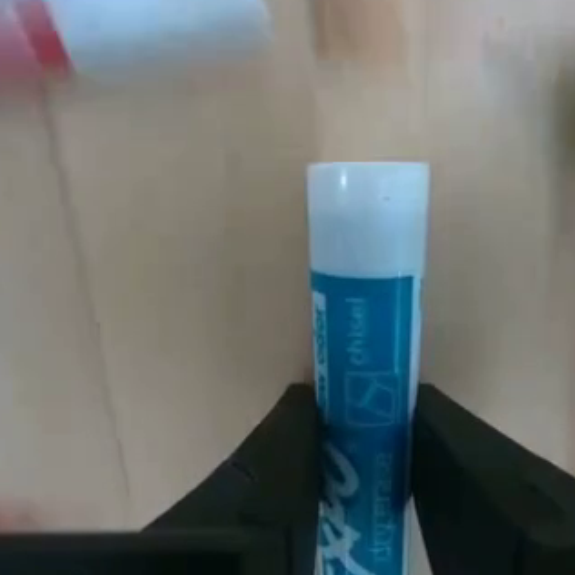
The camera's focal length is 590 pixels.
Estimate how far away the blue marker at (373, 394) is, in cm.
8.8
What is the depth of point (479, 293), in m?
0.107
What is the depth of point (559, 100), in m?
0.097
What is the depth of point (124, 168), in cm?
10.1
